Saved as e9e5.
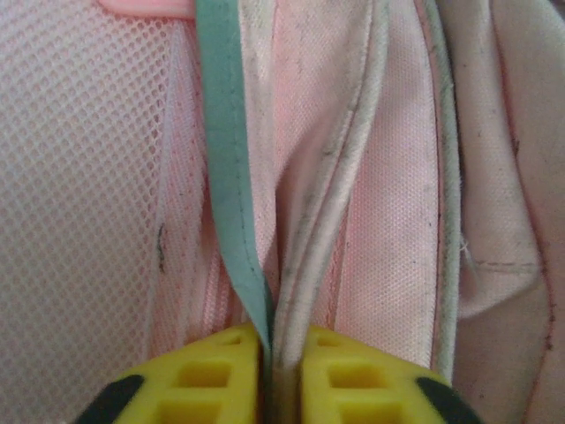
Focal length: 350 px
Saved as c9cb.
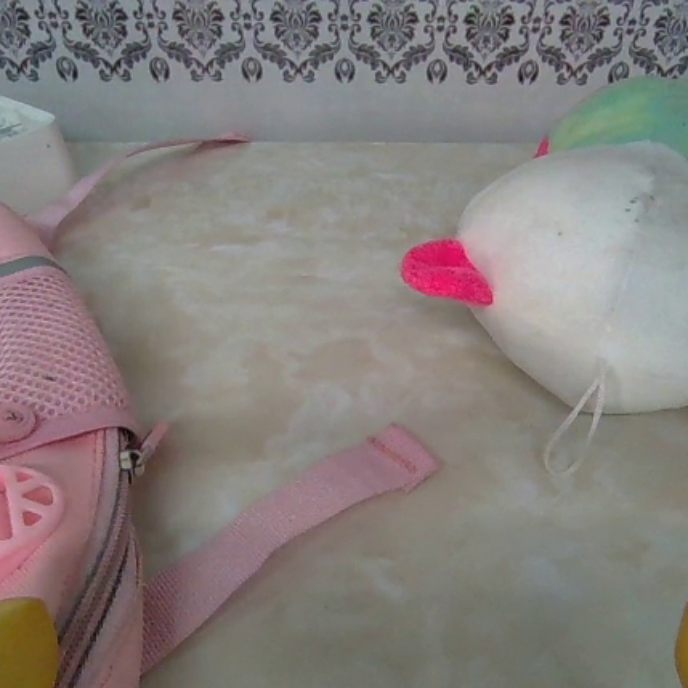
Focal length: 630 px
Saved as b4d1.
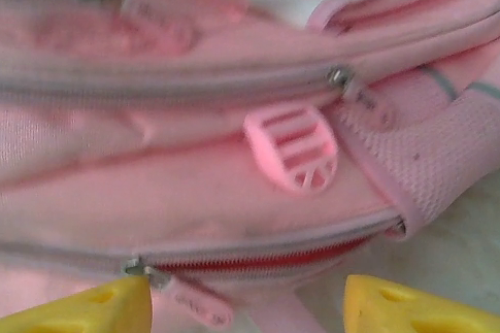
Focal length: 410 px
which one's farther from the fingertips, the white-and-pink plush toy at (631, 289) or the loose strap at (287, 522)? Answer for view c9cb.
The white-and-pink plush toy
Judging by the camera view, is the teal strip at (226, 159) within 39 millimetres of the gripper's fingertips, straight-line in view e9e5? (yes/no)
No
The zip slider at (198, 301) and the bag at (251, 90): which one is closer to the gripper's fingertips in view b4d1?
The zip slider
